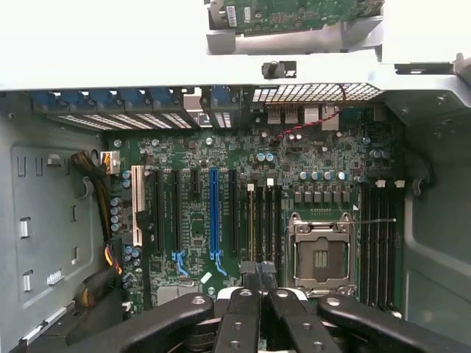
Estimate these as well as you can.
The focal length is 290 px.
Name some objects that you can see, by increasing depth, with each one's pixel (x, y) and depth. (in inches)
black cable bundle: [81, 161], 9.9 in
green circuit board: [248, 17], 10.9 in
black memory slot: [250, 210], 11.9 in
white expansion slot: [137, 179], 12.1 in
black memory slot: [176, 186], 12.2 in
black memory slot: [158, 188], 12.3 in
blue expansion slot: [215, 252], 12.3 in
black memory slot: [233, 200], 12.4 in
black memory slot: [394, 193], 12.5 in
black memory slot: [278, 234], 12.5 in
black memory slot: [268, 229], 12.5 in
black memory slot: [259, 227], 12.5 in
black memory slot: [364, 240], 12.5 in
black memory slot: [383, 257], 12.5 in
silver CPU socket: [322, 254], 12.6 in
green circuit board: [221, 200], 12.6 in
black memory slot: [372, 300], 12.6 in

